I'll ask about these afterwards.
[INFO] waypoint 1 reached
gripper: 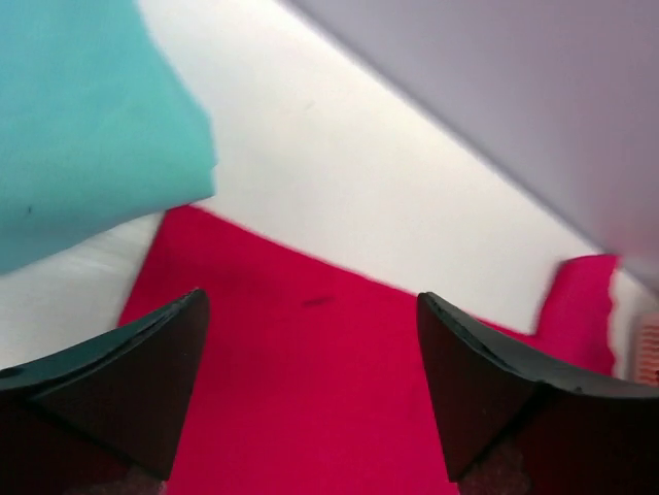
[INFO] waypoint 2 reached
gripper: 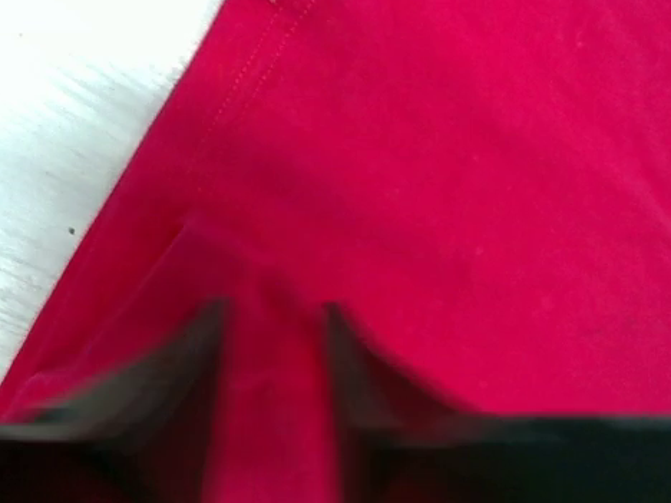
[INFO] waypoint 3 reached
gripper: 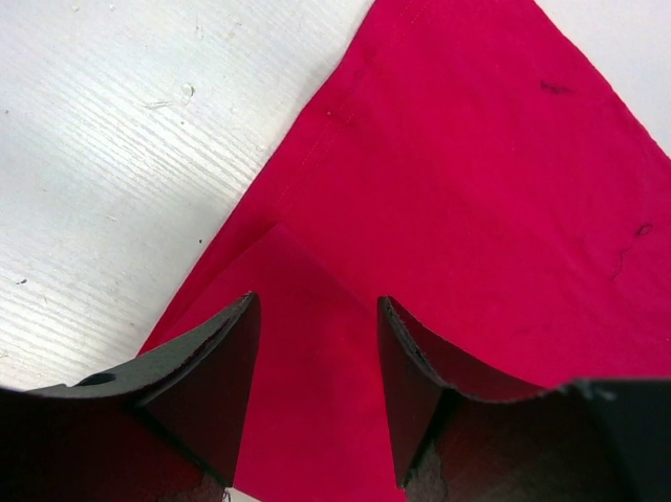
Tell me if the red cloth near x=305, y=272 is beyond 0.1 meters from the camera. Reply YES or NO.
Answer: YES
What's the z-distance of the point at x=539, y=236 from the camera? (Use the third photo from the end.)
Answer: about 0.430 meters
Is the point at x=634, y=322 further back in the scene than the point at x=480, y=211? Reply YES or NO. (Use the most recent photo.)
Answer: YES
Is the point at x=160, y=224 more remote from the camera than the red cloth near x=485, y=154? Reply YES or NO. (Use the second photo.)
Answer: NO
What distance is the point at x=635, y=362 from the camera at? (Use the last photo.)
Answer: about 0.302 meters
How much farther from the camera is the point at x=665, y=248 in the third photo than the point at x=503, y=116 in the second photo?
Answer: 0.091 meters
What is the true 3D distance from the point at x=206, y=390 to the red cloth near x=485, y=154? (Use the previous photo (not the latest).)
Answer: about 0.138 meters
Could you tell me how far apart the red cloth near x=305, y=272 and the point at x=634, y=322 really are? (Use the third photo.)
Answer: about 0.250 meters
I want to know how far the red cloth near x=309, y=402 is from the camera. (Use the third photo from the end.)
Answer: about 0.270 meters
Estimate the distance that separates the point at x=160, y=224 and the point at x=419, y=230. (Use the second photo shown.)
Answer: about 0.090 meters
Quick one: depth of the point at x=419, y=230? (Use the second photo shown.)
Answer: about 0.202 meters
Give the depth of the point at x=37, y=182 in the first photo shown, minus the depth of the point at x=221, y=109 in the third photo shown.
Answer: -0.036 meters
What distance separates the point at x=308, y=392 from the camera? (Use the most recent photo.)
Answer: about 0.222 meters
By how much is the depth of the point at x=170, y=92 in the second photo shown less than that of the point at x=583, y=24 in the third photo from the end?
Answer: 0.074 meters
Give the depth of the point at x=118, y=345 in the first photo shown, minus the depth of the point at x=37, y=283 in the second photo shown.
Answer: -0.067 meters
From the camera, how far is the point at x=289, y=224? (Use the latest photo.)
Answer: about 0.209 meters
